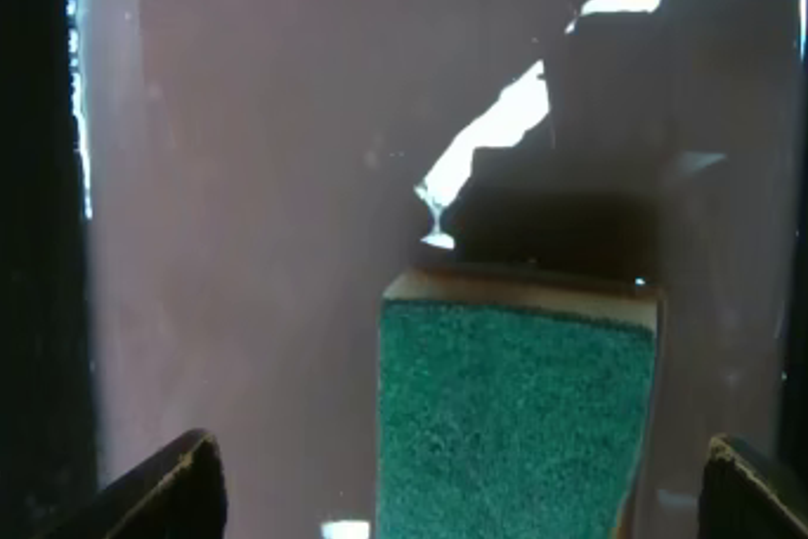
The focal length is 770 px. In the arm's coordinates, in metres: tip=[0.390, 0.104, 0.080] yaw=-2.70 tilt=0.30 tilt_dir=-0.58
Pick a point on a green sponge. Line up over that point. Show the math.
Green sponge: at (516, 360)
Spot straight below the gripper: (506, 322)
Gap right in the picture ≈ 0.002 m
Gap up in the picture ≈ -0.008 m
Picture right, in the arm's axes = (cos(yaw), sin(yaw)) = (cos(-2.70), sin(-2.70)) = (-0.904, -0.427)
Picture up, in the arm's axes = (-sin(yaw), cos(yaw)) = (0.427, -0.904)
Move = gap right * picture right + gap up * picture up = 0.002 * (-0.904, -0.427) + (-0.008) * (0.427, -0.904) = (-0.005, 0.006) m
Goal = tip + move = (0.390, 0.104) + (-0.005, 0.006) = (0.385, 0.110) m
Length of the move = sqrt((-0.005)^2 + 0.006^2) = 0.008 m
Lined up before the move (within 0.02 m)? 0.008 < 0.02, so yes
